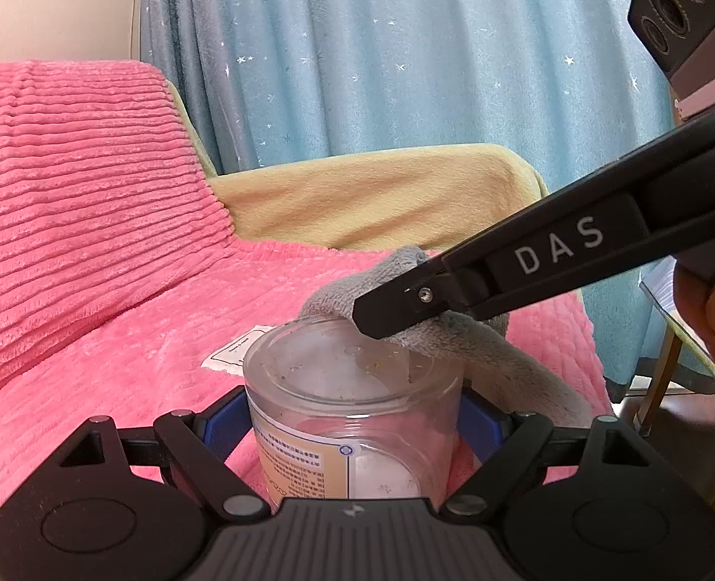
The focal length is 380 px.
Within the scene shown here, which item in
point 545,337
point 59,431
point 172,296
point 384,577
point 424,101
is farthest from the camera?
point 424,101

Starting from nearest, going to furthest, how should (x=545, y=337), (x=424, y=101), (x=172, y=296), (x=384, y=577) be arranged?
1. (x=384, y=577)
2. (x=545, y=337)
3. (x=172, y=296)
4. (x=424, y=101)

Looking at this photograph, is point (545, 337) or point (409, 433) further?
point (545, 337)

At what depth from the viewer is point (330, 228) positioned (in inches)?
24.84

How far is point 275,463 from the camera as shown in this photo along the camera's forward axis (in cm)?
11.5

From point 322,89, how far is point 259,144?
194 millimetres

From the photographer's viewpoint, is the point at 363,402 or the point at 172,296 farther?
the point at 172,296

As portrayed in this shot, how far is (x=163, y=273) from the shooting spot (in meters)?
0.509

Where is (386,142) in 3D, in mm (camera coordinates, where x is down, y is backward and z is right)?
(-293, -705, 58)

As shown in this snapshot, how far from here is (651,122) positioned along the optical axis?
476 mm

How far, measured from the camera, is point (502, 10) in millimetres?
503

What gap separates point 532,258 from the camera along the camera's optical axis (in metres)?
0.086

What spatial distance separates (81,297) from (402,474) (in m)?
0.441

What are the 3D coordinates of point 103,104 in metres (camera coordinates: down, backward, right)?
(-0.301, -0.446, -0.401)

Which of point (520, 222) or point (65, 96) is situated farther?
point (65, 96)

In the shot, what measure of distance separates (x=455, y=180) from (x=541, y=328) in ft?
0.963

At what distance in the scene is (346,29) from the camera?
2.028ft

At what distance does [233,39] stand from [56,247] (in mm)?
614

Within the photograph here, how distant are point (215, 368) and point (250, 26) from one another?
2.539 feet

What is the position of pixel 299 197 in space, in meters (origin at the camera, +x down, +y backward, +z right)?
(-0.158, -0.623, -0.098)

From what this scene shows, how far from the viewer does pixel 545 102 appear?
559 millimetres

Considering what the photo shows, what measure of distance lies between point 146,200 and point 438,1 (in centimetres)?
62.4

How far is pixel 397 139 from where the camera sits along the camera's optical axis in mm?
697
